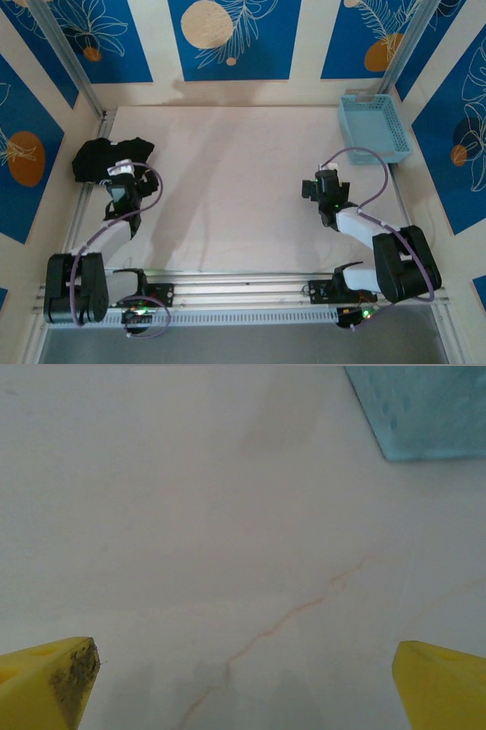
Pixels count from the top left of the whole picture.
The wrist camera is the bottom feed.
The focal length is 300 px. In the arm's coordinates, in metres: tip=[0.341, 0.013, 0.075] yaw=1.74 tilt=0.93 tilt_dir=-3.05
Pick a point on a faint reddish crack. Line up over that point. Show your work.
Faint reddish crack: pixel (288, 615)
Where the gripper would land: (231, 669)
Gap right in the image ≈ 0.031 m
Gap up in the image ≈ 0.027 m
Image right, in the arm's axes = (cos(yaw), sin(yaw)) = (cos(1.74), sin(1.74)) = (-0.168, 0.986)
Image up, in the arm's axes = (-sin(yaw), cos(yaw)) = (-0.986, -0.168)
Move = gap right × image right + gap up × image up = 0.031 × (-0.168, 0.986) + 0.027 × (-0.986, -0.168) = (-0.032, 0.026) m
Goal = tip + move = (0.341, 0.013) + (-0.032, 0.026) = (0.309, 0.039) m
Length of the move = √((-0.032)² + 0.026²) = 0.041 m
Lined up already (within 0.02 m)? 0.041 ≥ 0.02, so no
